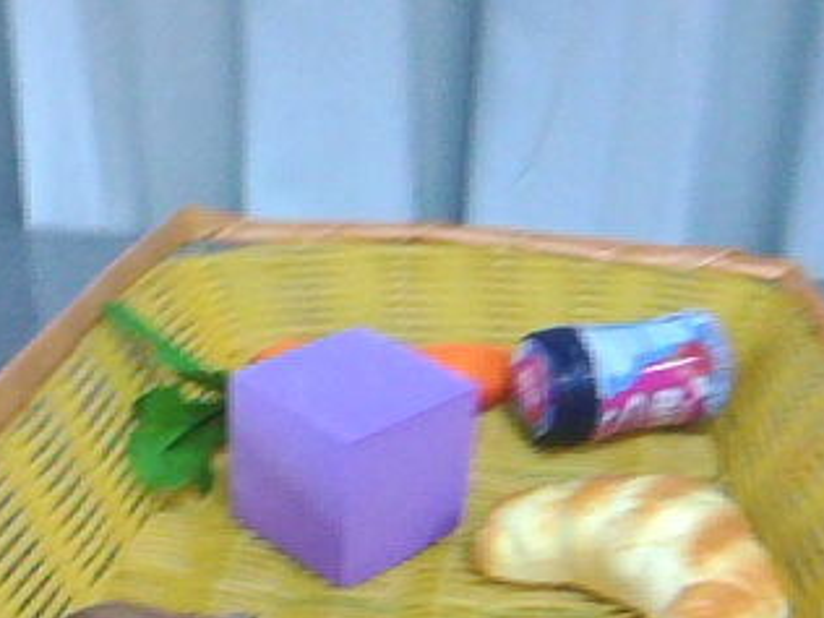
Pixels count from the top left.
For a two-finger grasp, how wide is the purple cube? I need it in millimeters. Format: JSON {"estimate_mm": 82}
